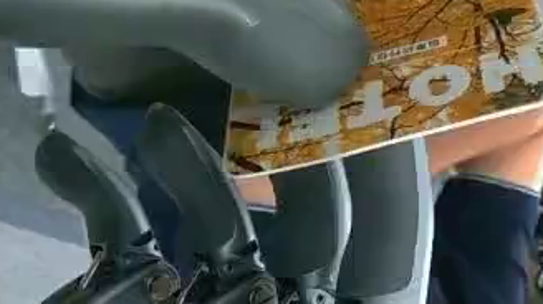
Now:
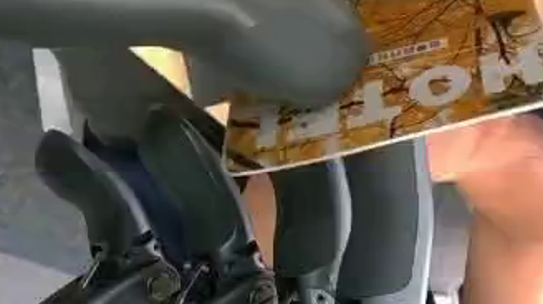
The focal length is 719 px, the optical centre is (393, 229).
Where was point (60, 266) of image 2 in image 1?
[42, 229]
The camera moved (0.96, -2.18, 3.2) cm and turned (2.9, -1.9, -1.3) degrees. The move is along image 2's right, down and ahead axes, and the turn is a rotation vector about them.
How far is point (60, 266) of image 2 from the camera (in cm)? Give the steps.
Match in image 1: (42, 229)
Lens distortion: small
With the camera's turn undone = (42, 229) rotated by (-2.9, 1.9, 1.3) degrees = (70, 258)
Parallax in x = 70 - 60 = 10 px
Pixels from centre = 70 - 393 = -323 px
Depth = (focal length * move right - pixels from centre * move ahead) / parallax = (719 * 0.96 - (-323) * 3.2) / 10 = (690.24 - (-1033.6)) / 10 = 1723.84 / 10 = 172.4 cm
